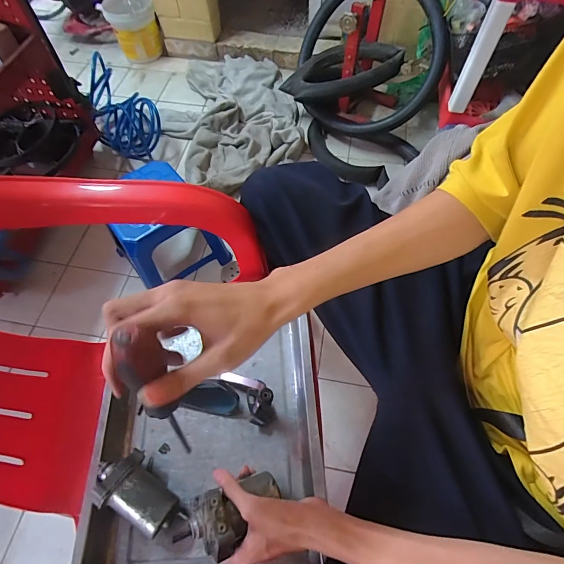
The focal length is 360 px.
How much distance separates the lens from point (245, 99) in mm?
1482

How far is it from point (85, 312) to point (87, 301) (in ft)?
0.14

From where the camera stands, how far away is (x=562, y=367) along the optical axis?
26.7cm

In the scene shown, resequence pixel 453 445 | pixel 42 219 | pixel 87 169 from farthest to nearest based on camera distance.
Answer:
pixel 87 169
pixel 42 219
pixel 453 445

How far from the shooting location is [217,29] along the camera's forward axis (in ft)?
5.38

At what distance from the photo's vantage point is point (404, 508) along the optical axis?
1.195ft

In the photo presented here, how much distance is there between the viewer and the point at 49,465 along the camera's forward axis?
478 millimetres

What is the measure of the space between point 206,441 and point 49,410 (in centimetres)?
22.7

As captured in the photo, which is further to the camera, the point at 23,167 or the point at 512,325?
the point at 23,167

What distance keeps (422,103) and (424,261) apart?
1.07m

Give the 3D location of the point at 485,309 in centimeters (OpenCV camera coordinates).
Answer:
(23.6, 3.2, 41.4)

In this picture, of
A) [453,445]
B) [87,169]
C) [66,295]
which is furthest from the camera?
[87,169]

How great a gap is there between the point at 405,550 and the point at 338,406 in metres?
0.59

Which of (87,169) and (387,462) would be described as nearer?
(387,462)

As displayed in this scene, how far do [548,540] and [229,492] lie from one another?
295mm

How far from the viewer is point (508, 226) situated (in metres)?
0.33

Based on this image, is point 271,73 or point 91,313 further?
point 271,73

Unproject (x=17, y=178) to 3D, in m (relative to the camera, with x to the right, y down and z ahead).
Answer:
(-0.325, -0.128, 0.439)

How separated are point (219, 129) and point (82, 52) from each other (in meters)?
1.06

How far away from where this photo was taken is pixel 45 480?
1.528ft

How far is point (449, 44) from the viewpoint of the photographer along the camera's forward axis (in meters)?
1.13

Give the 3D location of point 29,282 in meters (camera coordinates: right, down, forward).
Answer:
(-0.783, 0.001, 1.105)

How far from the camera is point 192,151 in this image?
1.30 meters
